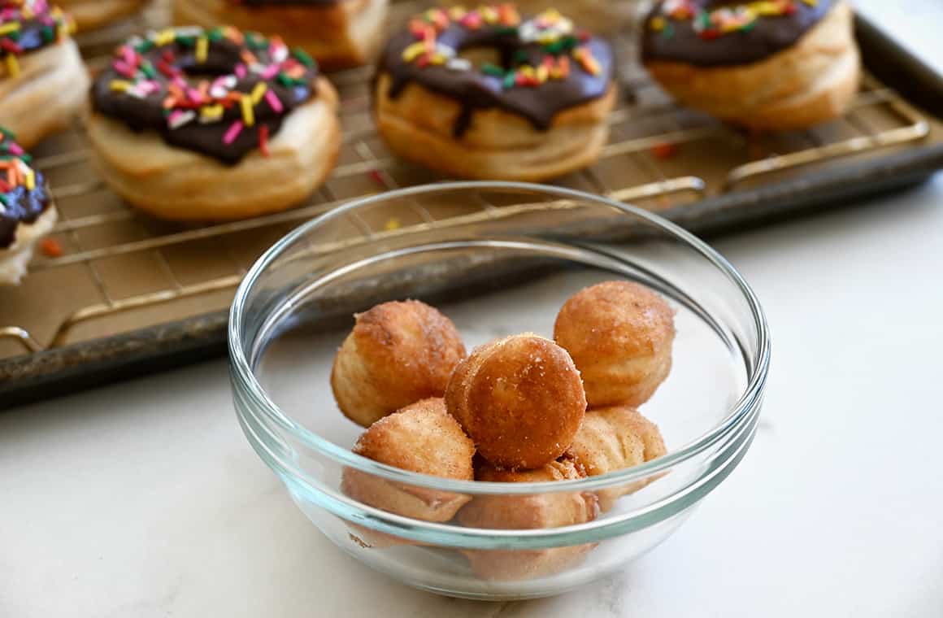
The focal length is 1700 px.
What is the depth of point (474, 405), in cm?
44.7
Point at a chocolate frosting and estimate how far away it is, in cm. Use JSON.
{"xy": [489, 85], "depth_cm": 61.6}
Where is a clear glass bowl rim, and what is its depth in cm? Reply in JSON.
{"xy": [480, 486], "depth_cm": 41.9}
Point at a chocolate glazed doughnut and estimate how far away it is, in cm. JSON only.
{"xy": [213, 124], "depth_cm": 59.4}
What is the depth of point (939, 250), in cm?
61.8
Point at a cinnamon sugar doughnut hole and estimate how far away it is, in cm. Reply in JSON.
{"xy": [412, 453], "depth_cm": 44.1}
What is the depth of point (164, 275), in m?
0.583
